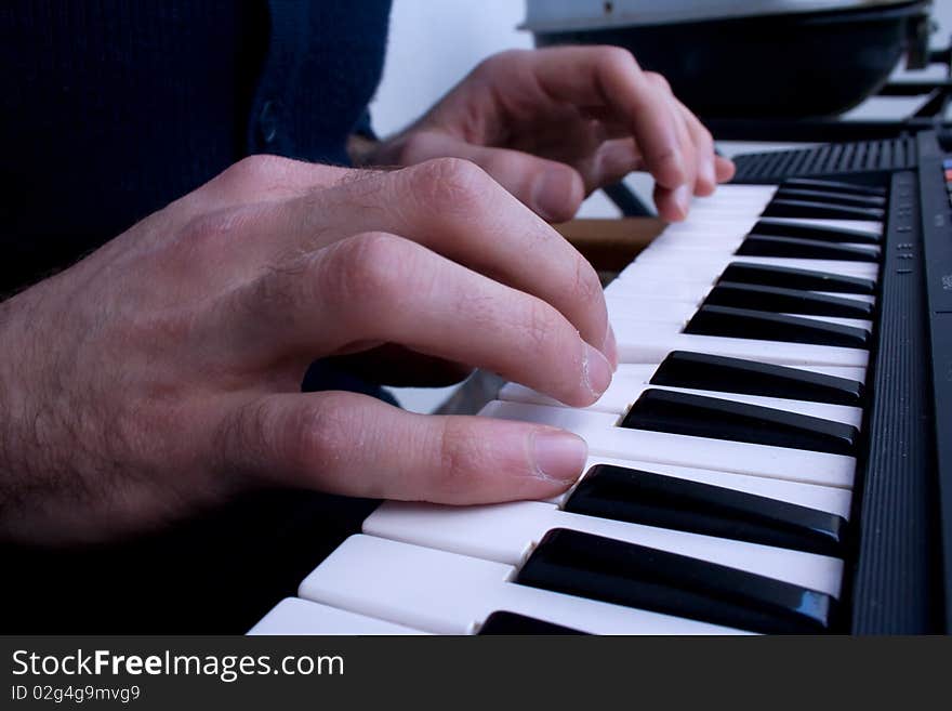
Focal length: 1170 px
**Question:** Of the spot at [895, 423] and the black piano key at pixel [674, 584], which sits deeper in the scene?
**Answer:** the spot at [895, 423]

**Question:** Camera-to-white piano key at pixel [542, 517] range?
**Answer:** 310 millimeters

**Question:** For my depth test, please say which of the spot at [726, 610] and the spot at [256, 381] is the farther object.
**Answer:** the spot at [256, 381]

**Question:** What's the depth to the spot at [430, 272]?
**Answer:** 311 millimeters

